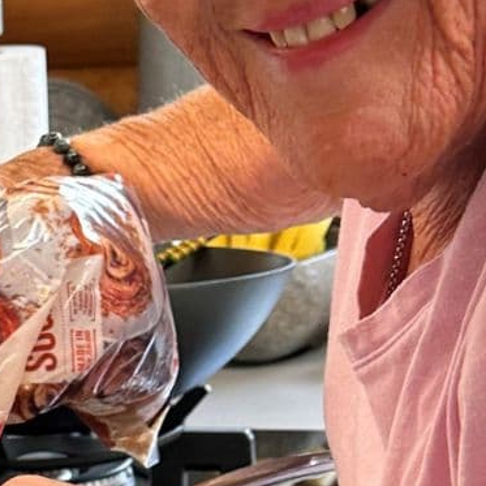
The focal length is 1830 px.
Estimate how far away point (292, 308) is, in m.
2.197
